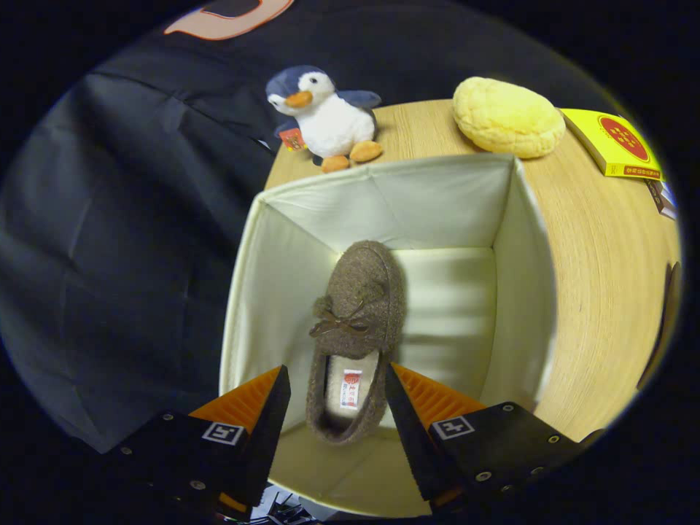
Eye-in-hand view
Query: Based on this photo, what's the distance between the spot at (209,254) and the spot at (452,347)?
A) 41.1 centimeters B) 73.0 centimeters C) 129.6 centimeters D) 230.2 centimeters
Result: B
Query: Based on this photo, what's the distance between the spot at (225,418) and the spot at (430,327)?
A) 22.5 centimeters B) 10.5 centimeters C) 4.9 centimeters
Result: A
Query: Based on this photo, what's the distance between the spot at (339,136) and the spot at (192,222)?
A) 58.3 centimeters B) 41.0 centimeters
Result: A
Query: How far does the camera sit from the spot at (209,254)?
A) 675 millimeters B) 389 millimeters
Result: A
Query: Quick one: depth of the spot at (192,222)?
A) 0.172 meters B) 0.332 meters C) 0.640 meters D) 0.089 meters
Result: C
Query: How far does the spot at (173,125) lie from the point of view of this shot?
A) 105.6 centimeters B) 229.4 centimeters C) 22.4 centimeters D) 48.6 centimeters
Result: D
